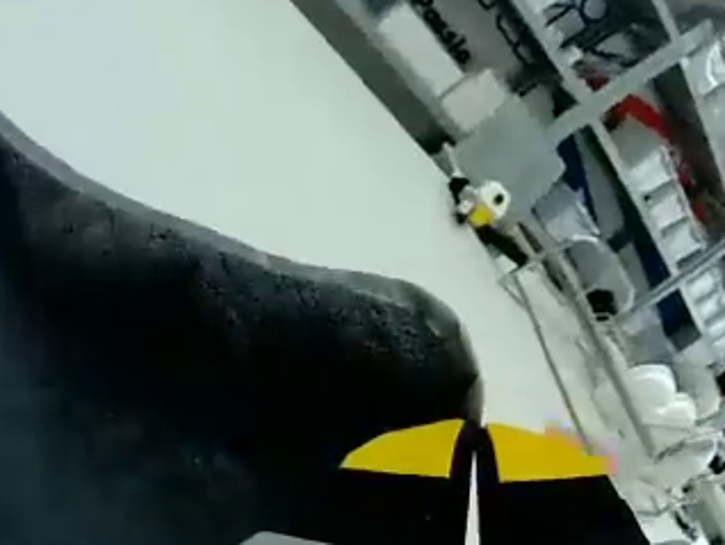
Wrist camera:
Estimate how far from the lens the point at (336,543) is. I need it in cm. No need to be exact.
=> 7
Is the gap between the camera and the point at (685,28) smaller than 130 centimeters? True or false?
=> false
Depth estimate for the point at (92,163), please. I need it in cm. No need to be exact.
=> 23
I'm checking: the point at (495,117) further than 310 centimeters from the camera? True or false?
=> false
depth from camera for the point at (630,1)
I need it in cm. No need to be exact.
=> 188
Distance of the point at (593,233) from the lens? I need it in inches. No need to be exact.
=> 101
